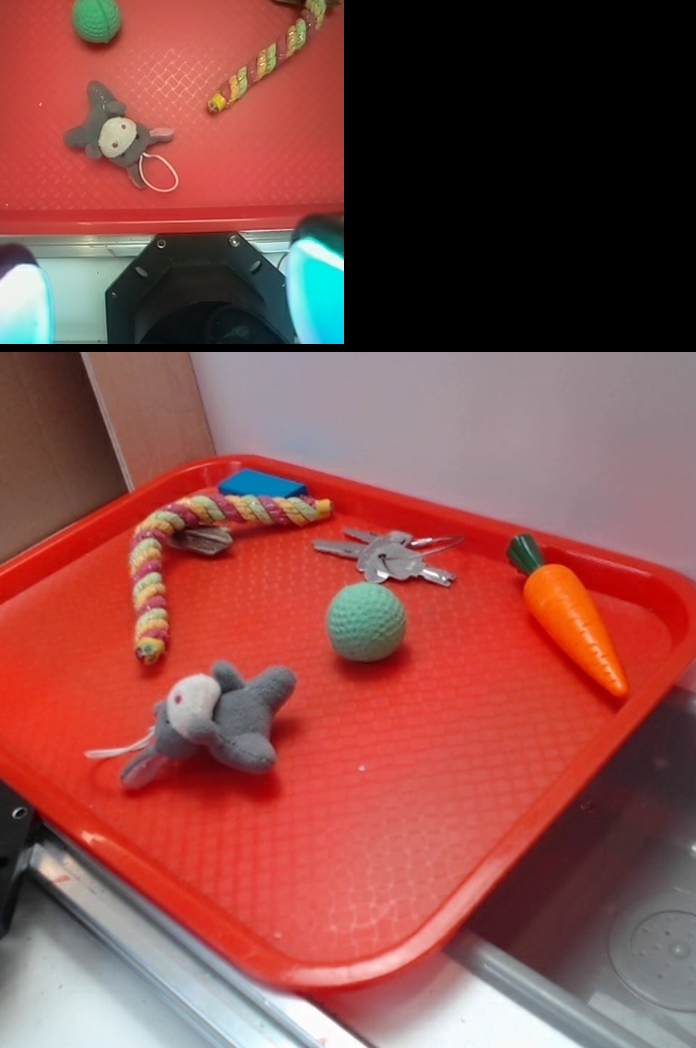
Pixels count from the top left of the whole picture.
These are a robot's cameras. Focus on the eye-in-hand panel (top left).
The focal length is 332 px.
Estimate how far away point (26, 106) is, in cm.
27.4
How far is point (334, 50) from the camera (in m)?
0.280
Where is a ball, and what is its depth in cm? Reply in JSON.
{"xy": [95, 16], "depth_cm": 25.1}
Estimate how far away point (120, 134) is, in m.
0.246
